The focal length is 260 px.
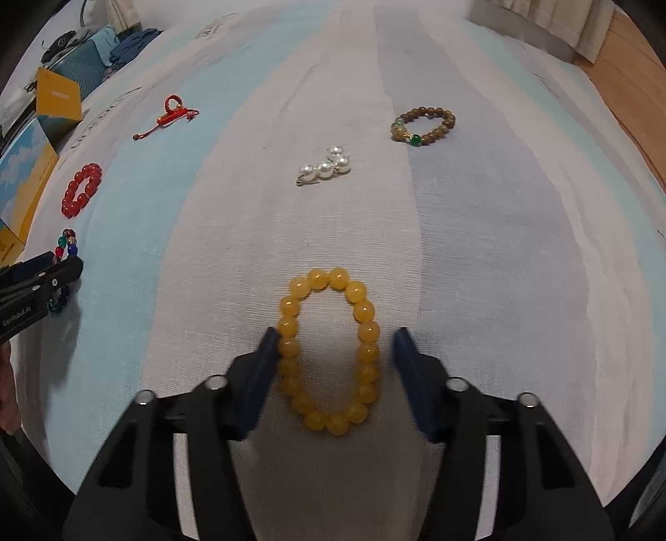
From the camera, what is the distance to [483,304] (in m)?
0.12

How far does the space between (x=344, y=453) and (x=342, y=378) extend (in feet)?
0.12

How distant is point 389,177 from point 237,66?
34.0 cm

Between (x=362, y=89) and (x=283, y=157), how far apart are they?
140 millimetres

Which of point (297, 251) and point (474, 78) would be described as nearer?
point (297, 251)

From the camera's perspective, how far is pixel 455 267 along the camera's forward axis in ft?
0.43

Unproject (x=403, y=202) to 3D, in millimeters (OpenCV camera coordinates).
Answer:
(38, -42, 147)

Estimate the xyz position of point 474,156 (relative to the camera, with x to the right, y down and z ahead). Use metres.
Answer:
(0.109, -0.093, 0.173)

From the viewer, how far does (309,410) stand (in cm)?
9.9

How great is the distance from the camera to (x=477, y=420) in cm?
5.7

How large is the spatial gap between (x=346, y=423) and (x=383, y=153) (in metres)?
0.17

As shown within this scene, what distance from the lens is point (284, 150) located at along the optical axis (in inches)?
6.56

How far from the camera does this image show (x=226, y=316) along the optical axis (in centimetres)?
11.7

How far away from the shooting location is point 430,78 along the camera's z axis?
0.835 feet

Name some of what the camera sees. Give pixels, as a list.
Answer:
- yellow bead bracelet [329, 353]
- brown bead bracelet [423, 125]

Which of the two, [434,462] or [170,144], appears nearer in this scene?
[434,462]

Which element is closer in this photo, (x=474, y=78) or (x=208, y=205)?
(x=208, y=205)

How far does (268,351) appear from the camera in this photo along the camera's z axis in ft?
0.31
